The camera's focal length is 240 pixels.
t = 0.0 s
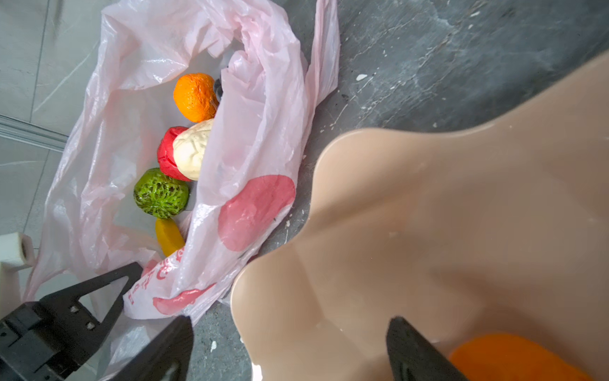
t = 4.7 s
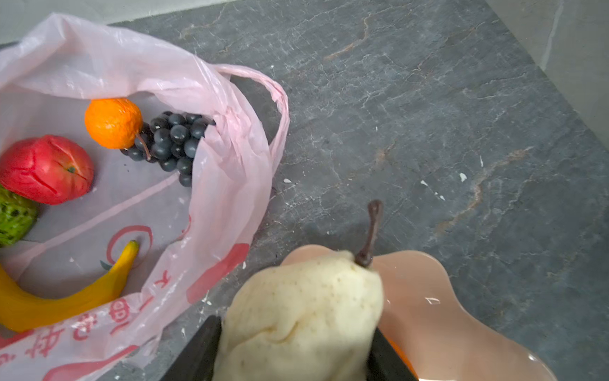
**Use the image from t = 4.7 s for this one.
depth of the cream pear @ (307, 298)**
8.0 cm

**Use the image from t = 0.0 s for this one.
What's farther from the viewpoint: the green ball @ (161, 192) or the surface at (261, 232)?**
the green ball @ (161, 192)

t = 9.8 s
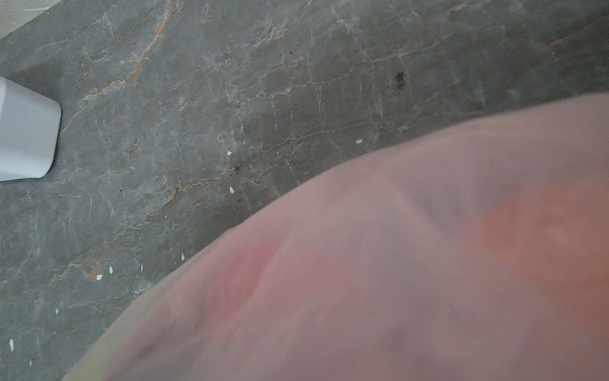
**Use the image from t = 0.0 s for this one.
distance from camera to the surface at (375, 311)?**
14.1 cm

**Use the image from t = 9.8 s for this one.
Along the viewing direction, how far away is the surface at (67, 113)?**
21.8 cm

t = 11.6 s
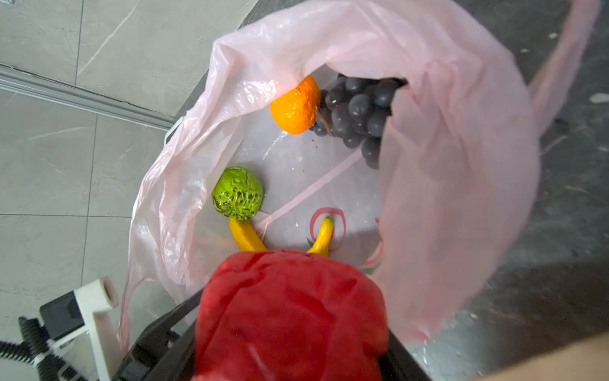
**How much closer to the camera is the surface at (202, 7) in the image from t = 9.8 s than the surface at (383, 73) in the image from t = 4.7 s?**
16.8 cm

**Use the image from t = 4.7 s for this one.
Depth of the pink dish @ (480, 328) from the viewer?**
18.5 cm

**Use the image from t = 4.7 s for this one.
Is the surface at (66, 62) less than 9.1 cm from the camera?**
no

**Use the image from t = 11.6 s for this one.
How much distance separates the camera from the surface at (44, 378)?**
17.0 cm

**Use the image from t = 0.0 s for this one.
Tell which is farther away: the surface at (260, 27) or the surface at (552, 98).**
the surface at (260, 27)

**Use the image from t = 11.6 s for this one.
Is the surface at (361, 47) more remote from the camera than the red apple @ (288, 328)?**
yes

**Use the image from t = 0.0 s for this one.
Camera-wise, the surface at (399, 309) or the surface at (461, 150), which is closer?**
the surface at (461, 150)

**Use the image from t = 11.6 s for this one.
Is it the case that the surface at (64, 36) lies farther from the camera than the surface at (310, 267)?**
yes

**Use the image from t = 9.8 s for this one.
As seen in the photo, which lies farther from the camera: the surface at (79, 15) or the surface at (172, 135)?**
the surface at (79, 15)

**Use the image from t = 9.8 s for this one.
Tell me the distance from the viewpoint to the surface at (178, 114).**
17.9 cm

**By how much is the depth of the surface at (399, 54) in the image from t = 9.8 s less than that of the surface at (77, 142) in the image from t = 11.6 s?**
42.4 cm

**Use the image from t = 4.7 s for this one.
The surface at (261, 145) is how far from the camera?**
22.0 cm

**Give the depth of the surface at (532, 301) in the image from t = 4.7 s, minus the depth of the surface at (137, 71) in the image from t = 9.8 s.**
4.8 cm

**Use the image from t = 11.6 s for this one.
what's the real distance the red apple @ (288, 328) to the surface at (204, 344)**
2.5 cm

